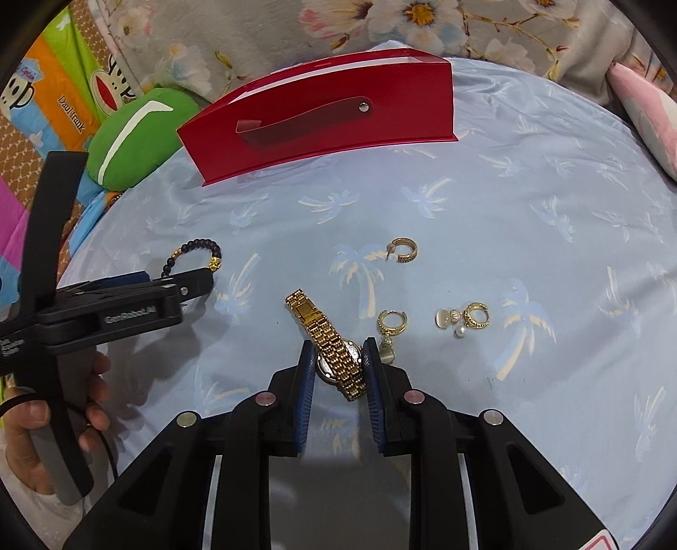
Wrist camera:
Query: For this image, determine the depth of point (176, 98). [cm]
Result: 47.4 centimetres.
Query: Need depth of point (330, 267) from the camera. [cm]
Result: 16.6 centimetres.
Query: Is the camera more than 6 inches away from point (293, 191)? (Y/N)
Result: Y.
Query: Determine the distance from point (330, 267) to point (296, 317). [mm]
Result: 41 millimetres.
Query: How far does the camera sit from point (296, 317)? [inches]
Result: 5.6 inches.
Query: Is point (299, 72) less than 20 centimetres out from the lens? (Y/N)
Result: N.
